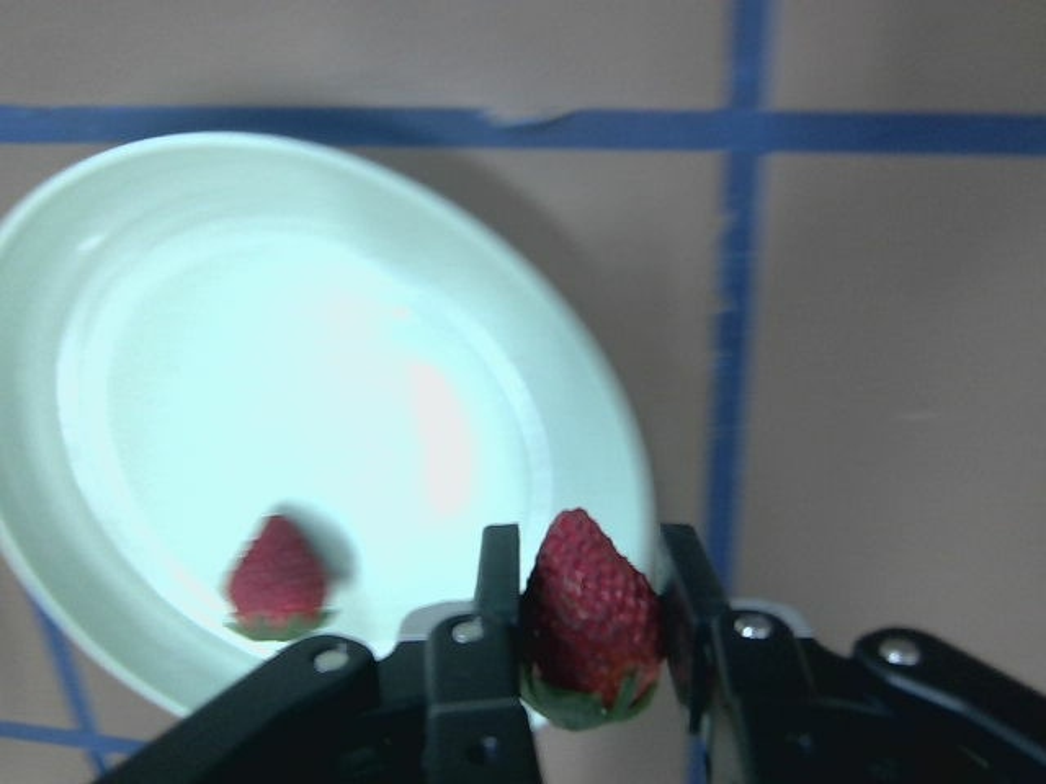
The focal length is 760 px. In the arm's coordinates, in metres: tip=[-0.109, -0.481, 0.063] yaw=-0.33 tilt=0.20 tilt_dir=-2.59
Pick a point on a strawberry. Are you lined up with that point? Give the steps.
Strawberry: pixel (585, 611)
Going straight down, the gripper lands at: (591, 574)
Error right in the image ≈ 0.001 m
Error up in the image ≈ 0.008 m (as if seen from straight overhead; perspective puts the point's pixel below the landing spot)
Image right, in the arm's axes = (cos(yaw), sin(yaw)) = (cos(-0.33), sin(-0.33)) = (0.946, -0.324)
Image up, in the arm's axes = (-sin(yaw), cos(yaw)) = (0.324, 0.946)
Move = error right * image right + error up * image up = 0.001 * (0.946, -0.324) + 0.008 * (0.324, 0.946) = (0.004, 0.007) m
Target = tip + move = (-0.109, -0.481) + (0.004, 0.007) = (-0.105, -0.474) m
Length of the move = sqrt(0.004^2 + 0.007^2) = 0.008 m
Lined up (within 0.02 m)? 0.008 < 0.02, so yes
